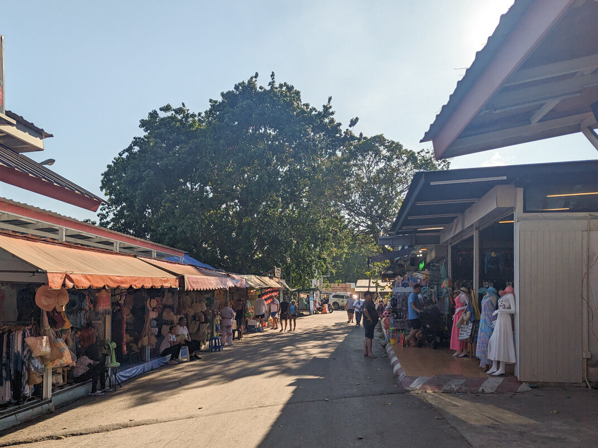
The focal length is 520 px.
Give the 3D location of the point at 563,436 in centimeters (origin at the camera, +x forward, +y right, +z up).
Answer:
(577, 295, -237)

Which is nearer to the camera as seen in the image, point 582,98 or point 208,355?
point 582,98

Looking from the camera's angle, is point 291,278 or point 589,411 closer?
point 589,411

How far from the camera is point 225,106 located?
26395 millimetres

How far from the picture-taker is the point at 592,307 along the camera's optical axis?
8.69 m

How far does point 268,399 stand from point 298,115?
2019 centimetres

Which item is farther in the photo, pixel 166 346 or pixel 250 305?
pixel 250 305

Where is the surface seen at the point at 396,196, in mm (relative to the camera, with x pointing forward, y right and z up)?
(30184, 5660, 1578)

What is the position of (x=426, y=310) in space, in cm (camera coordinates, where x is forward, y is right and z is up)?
(1472, 360, -245)

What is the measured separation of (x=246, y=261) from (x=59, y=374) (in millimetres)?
17924

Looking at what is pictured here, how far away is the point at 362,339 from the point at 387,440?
44.9ft

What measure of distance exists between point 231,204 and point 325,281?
46131 millimetres

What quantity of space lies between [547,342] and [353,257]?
6835cm

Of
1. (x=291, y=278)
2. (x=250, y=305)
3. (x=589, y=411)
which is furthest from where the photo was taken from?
(x=291, y=278)

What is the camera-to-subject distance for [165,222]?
83.7 ft

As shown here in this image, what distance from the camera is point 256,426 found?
6560mm

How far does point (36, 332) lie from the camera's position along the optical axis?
805cm

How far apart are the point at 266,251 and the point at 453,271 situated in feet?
37.4

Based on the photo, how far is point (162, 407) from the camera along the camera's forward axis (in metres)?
7.97

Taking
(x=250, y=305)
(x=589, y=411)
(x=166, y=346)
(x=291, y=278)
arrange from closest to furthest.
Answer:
(x=589, y=411)
(x=166, y=346)
(x=250, y=305)
(x=291, y=278)

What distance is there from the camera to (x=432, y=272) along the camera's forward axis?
20.9 m

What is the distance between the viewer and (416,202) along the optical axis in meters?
11.2

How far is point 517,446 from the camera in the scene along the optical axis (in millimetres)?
5479
